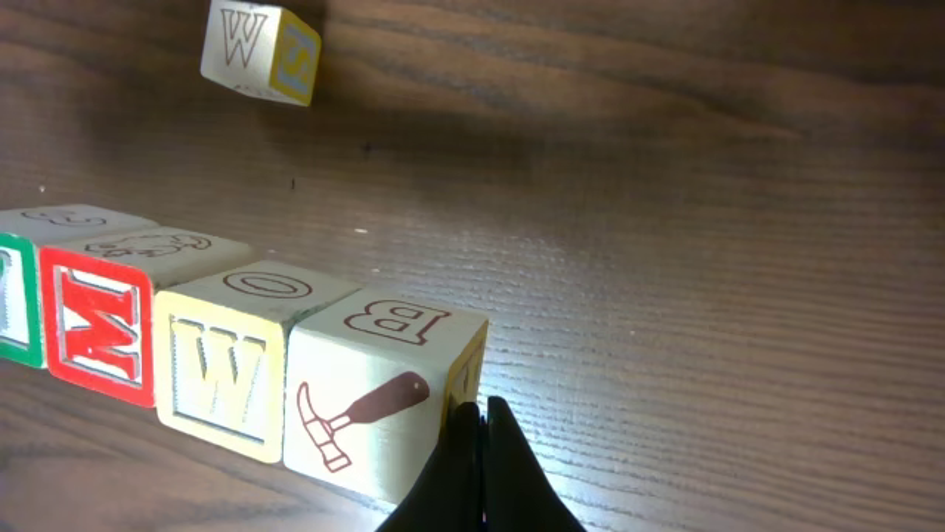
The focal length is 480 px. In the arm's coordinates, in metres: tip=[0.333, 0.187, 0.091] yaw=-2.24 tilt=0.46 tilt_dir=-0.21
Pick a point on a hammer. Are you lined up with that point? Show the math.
Hammer: at (402, 392)
Going straight down, the gripper lands at: (523, 346)
Gap right in the picture: about -0.007 m
Gap up in the picture: about 0.014 m (measured parallel to the ground, though from here the point appears below the landing spot)
Picture right, in the arm's axes = (cos(yaw), sin(yaw)) = (cos(-2.24), sin(-2.24)) = (-0.620, -0.784)
Picture up, in the arm's axes = (-sin(yaw), cos(yaw)) = (0.784, -0.620)
Move = gap right * picture right + gap up * picture up = -0.007 * (-0.620, -0.784) + 0.014 * (0.784, -0.620) = (0.015, -0.003) m
Goal = tip + move = (0.333, 0.187) + (0.015, -0.003) = (0.348, 0.184) m
Length of the move = sqrt(0.015^2 + (-0.003)^2) = 0.015 m
Lined up (within 0.02 m)? 0.015 < 0.02, so yes
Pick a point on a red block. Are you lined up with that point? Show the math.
Red block: at (96, 290)
Going straight down, the gripper lands at: (523, 346)
Gap right in the picture: about -0.075 m
Gap up in the picture: about 0.029 m
Picture right, in the arm's axes = (cos(yaw), sin(yaw)) = (cos(-2.24), sin(-2.24)) = (-0.620, -0.784)
Picture up, in the arm's axes = (-sin(yaw), cos(yaw)) = (0.784, -0.620)
Move = gap right * picture right + gap up * picture up = -0.075 * (-0.620, -0.784) + 0.029 * (0.784, -0.620) = (0.069, 0.041) m
Goal = tip + move = (0.333, 0.187) + (0.069, 0.041) = (0.402, 0.228) m
Length of the move = sqrt(0.069^2 + 0.041^2) = 0.080 m
Lined up (within 0.02 m)? 0.080 >= 0.02, so no
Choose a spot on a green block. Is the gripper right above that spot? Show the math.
Green block: at (24, 305)
Going straight down, the gripper lands at: (523, 346)
Gap right in the picture: about -0.101 m
Gap up in the picture: about 0.025 m
Picture right, in the arm's axes = (cos(yaw), sin(yaw)) = (cos(-2.24), sin(-2.24)) = (-0.620, -0.784)
Picture up, in the arm's axes = (-sin(yaw), cos(yaw)) = (0.784, -0.620)
Move = gap right * picture right + gap up * picture up = -0.101 * (-0.620, -0.784) + 0.025 * (0.784, -0.620) = (0.082, 0.064) m
Goal = tip + move = (0.333, 0.187) + (0.082, 0.064) = (0.415, 0.251) m
Length of the move = sqrt(0.082^2 + 0.064^2) = 0.104 m
Lined up (within 0.02 m)? 0.104 >= 0.02, so no
